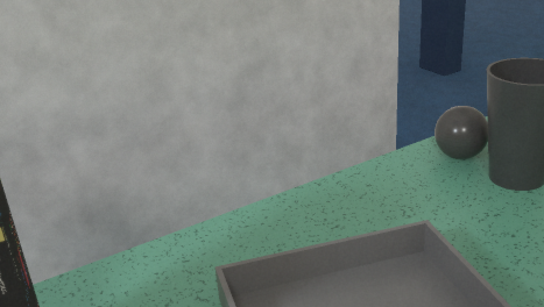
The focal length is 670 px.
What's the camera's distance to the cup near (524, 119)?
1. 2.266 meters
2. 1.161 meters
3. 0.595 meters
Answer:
3. 0.595 meters
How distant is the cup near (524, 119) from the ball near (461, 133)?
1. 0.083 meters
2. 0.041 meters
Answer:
1. 0.083 meters
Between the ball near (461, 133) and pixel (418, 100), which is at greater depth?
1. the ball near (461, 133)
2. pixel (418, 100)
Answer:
2. pixel (418, 100)
